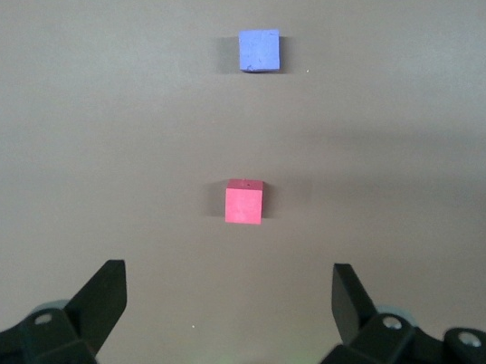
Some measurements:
jaw tips to the purple cube at (259, 50) forward along the tool axis:
39 cm
claw tip to the red-pink cube at (243, 201) distance:
42 cm
in-plane offset from the tool axis to the purple cube at (259, 50):
right 2 cm / up 18 cm
